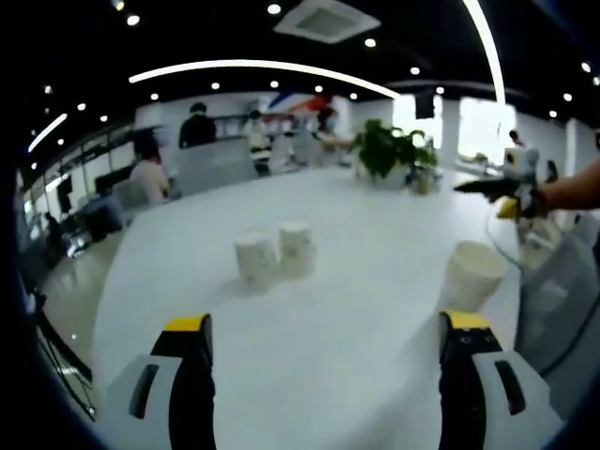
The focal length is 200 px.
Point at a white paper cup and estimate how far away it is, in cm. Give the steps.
Position in the image: (296, 247)
Edges: (279, 249), (315, 249)
Size in pixels = 315 - 279 = 36 px
True size ~ 5.6 cm
Distance = focal length * true size / size in pixels = 200 * 5.6 / 36 = 31.1 cm
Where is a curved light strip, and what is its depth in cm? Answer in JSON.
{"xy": [288, 65], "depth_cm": 284.3}
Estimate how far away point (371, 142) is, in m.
0.736
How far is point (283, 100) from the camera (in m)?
4.705
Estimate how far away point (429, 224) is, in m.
0.485
